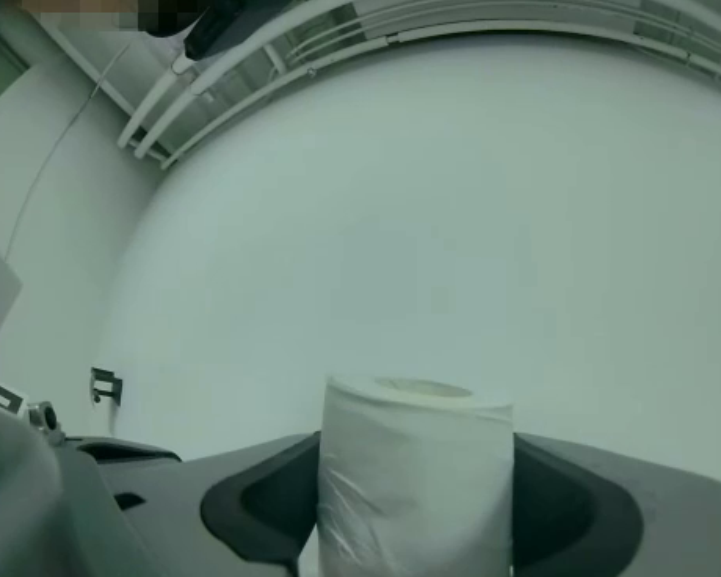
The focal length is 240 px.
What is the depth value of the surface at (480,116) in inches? The surface at (480,116) sits about 16.9 in away.
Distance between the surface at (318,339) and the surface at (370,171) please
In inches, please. 13.7 in
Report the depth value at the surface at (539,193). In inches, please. Looks like 11.7 in.
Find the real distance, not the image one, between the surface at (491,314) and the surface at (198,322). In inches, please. Best guess: 24.8 in.
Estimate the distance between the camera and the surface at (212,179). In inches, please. That's 38.8 in.
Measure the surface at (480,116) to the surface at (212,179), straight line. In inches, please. That's roughly 42.8 in.
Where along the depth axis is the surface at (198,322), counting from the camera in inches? Maybe 21.4 in.
